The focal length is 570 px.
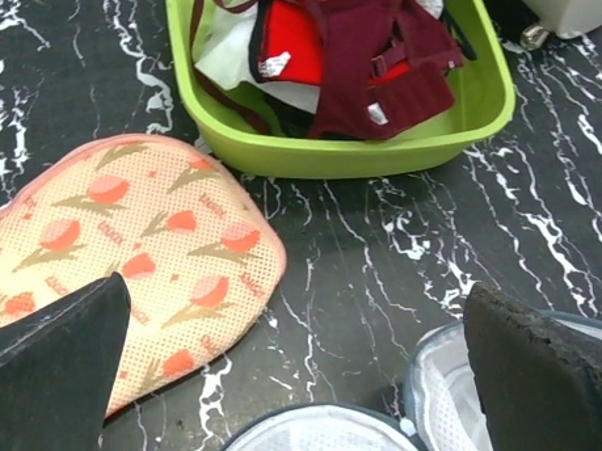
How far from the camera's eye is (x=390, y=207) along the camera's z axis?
485 mm

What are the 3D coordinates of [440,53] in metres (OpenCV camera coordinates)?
(0.099, -0.123, 0.403)

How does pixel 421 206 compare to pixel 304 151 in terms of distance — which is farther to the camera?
pixel 421 206

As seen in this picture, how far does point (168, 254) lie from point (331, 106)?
0.15 metres

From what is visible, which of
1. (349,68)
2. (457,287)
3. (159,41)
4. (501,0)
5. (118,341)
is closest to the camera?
(118,341)

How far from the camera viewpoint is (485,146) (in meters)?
0.54

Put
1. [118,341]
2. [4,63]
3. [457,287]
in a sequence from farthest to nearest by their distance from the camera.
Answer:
[4,63], [457,287], [118,341]

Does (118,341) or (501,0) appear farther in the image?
(501,0)

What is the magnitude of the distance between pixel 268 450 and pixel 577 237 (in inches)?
13.33

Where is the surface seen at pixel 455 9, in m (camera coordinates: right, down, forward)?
(0.146, -0.203, 0.530)

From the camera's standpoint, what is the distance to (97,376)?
12.8cm

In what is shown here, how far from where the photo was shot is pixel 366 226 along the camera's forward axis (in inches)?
18.58

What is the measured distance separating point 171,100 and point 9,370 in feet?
1.44

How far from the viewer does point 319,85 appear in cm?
39.5

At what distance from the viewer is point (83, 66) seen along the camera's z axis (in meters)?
0.50

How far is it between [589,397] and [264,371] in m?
0.33

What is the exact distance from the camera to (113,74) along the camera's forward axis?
0.51 metres

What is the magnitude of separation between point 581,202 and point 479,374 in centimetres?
45.0

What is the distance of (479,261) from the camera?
1.555ft

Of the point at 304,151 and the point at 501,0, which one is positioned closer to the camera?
the point at 304,151

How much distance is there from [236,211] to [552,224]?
28.7cm

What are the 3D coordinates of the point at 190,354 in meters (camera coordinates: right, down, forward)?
(-0.072, 0.085, 0.374)

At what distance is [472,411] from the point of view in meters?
0.33
